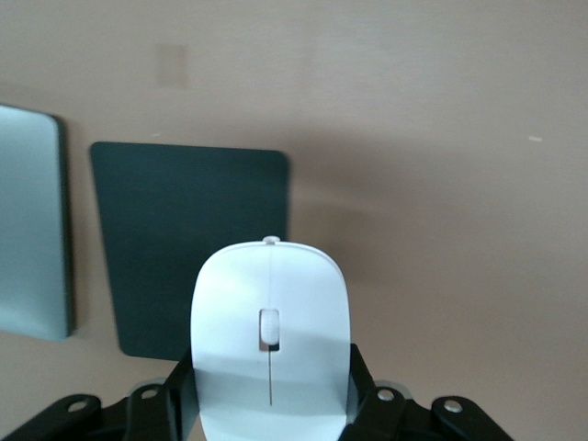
[request] the depth at the surface at (265, 365)?
A. 13.6 cm
B. 3.6 cm
C. 1.9 cm
D. 7.0 cm
[reply] A
[request] in the picture how much farther away the surface at (562, 310) is than the surface at (326, 374)
A. 15.3 cm
B. 21.4 cm
C. 30.1 cm
D. 42.2 cm
[reply] A
[request] How far is the surface at (382, 28) located from the surface at (187, 51)?
A. 13.6 cm
B. 6.2 cm
C. 2.9 cm
[reply] A
[request] How much is the distance from the surface at (562, 310) to the surface at (95, 364)?
A. 77.4 cm
B. 43.6 cm
C. 137.4 cm
D. 24.5 cm
[reply] B
[request] Tell me the distance from the camera to the surface at (413, 291).
A. 97.9 cm
B. 54.0 cm
C. 177.4 cm
D. 29.8 cm
[reply] D
[request] How long would a straight line from the surface at (265, 365) to the surface at (326, 374) be?
A. 2.4 cm
B. 7.2 cm
C. 4.1 cm
[reply] A
[request] In this picture, how far from the camera is the surface at (95, 364)?
A. 73.1 cm
B. 35.9 cm
C. 51.2 cm
[reply] B
[request] Camera-to-surface at (187, 51) range?
A. 13.9 cm
B. 25.2 cm
[reply] B
